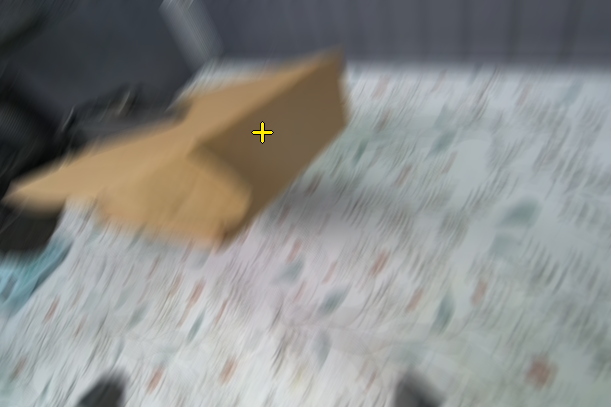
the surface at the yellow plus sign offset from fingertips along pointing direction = 12.1cm
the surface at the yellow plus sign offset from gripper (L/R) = Right 0.6cm
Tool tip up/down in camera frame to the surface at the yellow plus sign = Up
